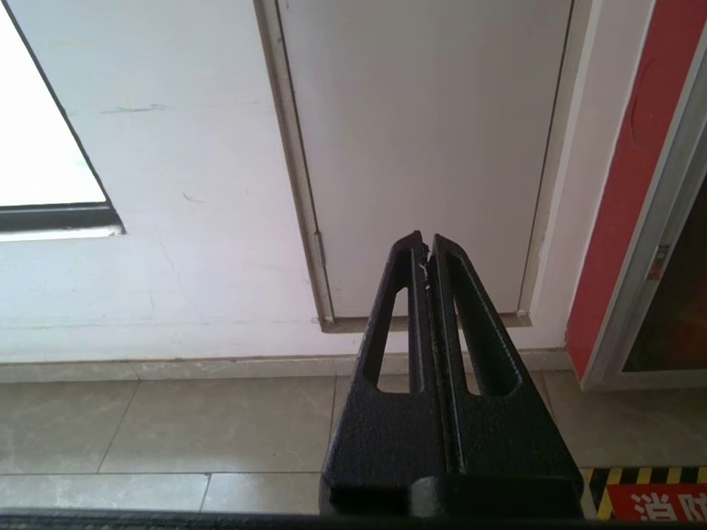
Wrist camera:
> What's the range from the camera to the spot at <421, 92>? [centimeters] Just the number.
90.0
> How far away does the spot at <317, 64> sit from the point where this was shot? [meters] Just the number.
0.883
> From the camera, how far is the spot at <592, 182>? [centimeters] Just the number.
95.6
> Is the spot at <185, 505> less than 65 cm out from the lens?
no
